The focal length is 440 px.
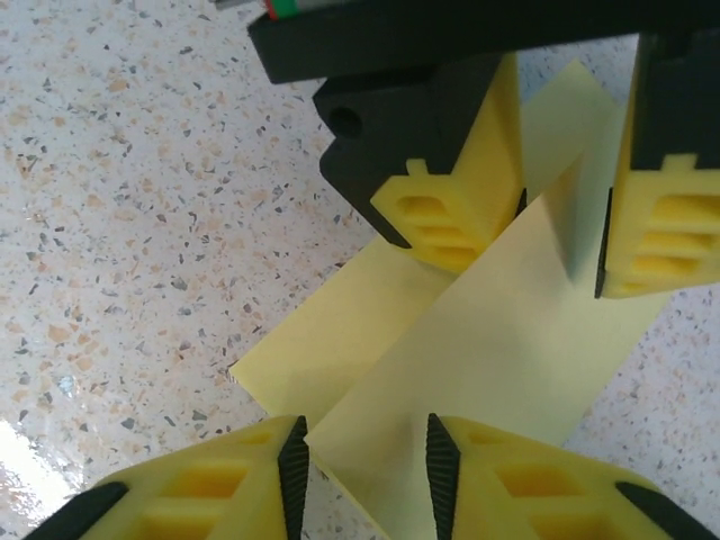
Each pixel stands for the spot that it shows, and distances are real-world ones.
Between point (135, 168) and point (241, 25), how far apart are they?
62 mm

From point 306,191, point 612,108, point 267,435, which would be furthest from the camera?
point 612,108

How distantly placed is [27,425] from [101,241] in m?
0.051

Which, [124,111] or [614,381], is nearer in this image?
[124,111]

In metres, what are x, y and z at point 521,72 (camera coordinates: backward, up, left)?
(-0.179, 0.083, -0.065)

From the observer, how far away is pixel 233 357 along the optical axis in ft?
0.420

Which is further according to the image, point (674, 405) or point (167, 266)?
point (674, 405)

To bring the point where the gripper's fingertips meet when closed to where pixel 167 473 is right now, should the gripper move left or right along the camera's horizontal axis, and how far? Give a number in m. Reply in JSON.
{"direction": "left", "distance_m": 0.030}

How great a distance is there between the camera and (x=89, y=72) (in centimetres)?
13.3

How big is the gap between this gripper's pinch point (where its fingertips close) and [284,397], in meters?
0.044

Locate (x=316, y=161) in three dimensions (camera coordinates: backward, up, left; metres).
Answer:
(-0.147, 0.038, 0.015)

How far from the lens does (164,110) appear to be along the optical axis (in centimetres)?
13.7

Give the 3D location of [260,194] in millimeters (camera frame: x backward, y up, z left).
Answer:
(-140, 26, 32)

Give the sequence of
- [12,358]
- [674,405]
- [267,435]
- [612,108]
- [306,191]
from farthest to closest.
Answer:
[612,108], [674,405], [306,191], [12,358], [267,435]

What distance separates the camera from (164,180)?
133 mm

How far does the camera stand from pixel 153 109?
13.6 cm

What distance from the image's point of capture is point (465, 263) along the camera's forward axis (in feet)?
0.369

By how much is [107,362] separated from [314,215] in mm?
73

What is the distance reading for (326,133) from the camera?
0.493 feet

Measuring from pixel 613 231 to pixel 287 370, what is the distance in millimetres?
93

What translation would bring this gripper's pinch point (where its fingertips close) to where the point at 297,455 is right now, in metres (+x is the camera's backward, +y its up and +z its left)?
(0.012, 0.001, 0.013)

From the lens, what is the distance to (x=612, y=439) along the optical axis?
0.516 feet

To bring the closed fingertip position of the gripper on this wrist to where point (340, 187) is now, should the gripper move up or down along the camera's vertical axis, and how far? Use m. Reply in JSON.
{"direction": "up", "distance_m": 0.053}

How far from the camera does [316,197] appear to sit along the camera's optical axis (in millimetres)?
145

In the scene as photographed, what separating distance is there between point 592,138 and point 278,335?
0.490 ft

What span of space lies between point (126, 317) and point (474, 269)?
0.096 m

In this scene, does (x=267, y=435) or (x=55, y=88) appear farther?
(x=55, y=88)
